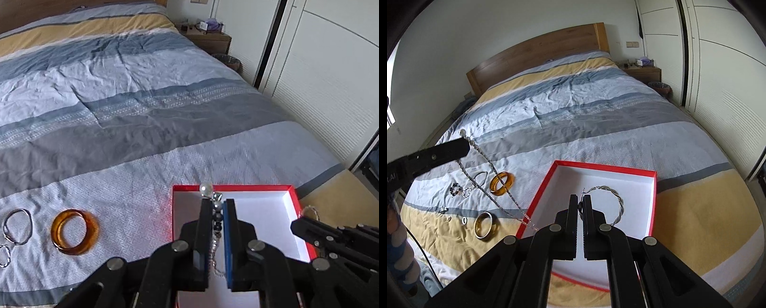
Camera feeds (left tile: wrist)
* **point [85, 78] or the white wardrobe doors at [340, 39] farther away:** the white wardrobe doors at [340, 39]
* **point [121, 143] ↔ the white wardrobe doors at [340, 39] distance:** 1138 mm
* **point [205, 43] distance from lens:** 1499 mm
* **viewer distance to point [301, 234]:** 169 mm
* **point [320, 185]/point [283, 14] farther from lens:** point [283, 14]
* **point [121, 143] z-depth:** 408 mm
